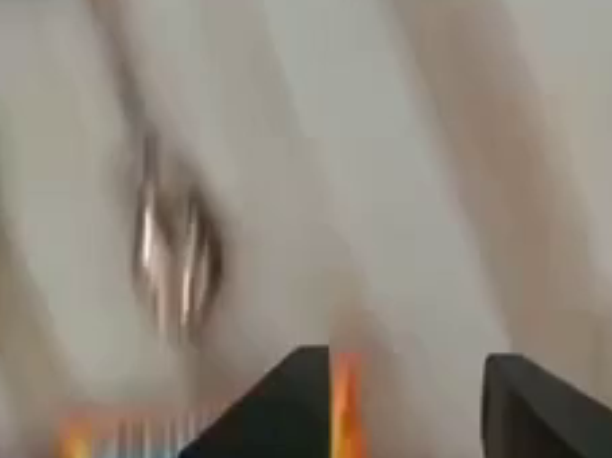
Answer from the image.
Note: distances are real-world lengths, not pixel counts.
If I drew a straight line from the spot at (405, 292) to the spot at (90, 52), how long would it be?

0.158 metres

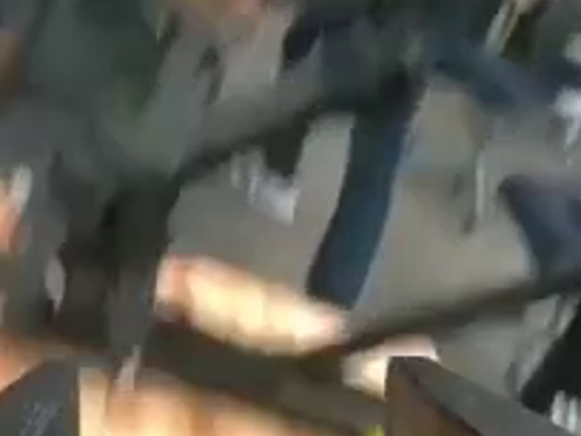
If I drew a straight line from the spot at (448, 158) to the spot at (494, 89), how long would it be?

0.746 metres

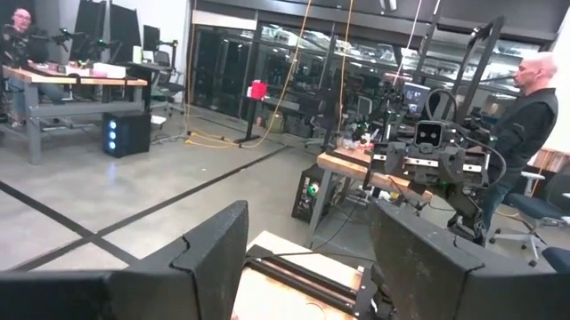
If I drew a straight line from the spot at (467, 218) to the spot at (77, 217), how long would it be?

2.543 metres

